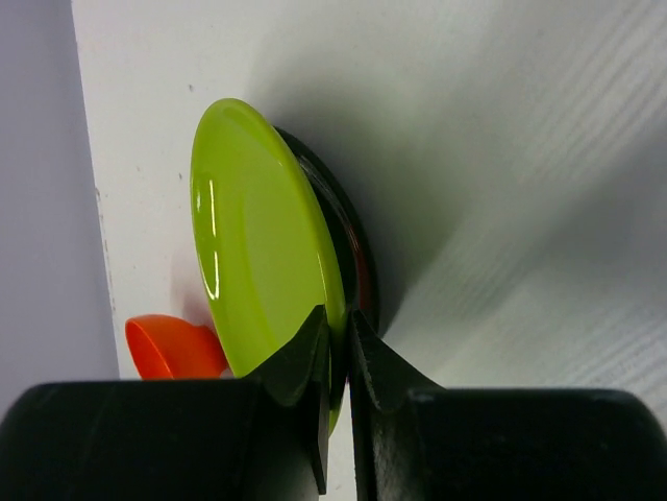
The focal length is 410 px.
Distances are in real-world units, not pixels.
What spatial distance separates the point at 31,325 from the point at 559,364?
0.71 meters

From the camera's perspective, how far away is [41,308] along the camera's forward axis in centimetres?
59.2

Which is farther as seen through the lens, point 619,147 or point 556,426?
point 619,147

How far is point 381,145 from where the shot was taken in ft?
0.56

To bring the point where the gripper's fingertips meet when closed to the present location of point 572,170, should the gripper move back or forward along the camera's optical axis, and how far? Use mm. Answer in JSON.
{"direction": "back", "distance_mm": 25}

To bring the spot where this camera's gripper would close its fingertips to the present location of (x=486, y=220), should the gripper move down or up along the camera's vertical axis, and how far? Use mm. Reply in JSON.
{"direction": "up", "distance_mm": 31}

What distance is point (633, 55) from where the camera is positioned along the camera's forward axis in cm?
10.6

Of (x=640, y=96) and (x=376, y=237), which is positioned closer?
(x=640, y=96)

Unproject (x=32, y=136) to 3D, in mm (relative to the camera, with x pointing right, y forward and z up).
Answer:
(-323, 422, 126)

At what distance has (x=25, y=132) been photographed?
41.4 centimetres

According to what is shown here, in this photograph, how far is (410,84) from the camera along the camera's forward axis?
0.15 meters

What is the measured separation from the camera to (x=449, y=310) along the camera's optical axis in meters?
0.17

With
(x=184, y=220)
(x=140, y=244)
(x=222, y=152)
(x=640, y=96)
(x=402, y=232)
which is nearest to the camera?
(x=640, y=96)

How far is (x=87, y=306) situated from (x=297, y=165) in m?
0.66

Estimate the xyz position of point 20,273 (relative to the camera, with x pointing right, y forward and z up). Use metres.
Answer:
(-0.419, 0.527, -0.022)

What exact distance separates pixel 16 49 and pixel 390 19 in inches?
15.28

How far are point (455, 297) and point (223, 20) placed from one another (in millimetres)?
187

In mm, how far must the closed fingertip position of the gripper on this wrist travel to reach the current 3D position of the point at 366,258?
46

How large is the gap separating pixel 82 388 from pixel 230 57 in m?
0.23

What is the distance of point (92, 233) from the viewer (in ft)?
1.82

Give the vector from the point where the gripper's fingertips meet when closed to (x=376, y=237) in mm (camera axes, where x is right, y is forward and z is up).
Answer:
(17, 41, 27)

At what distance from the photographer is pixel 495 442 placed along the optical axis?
0.03 metres

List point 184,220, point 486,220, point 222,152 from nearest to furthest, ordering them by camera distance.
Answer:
point 486,220
point 222,152
point 184,220

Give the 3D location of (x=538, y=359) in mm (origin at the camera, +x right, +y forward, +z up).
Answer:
(74, 153, -38)

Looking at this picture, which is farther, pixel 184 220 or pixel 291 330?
pixel 184 220

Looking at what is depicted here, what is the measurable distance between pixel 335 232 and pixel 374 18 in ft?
0.27

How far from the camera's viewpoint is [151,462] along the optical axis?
1.19 inches
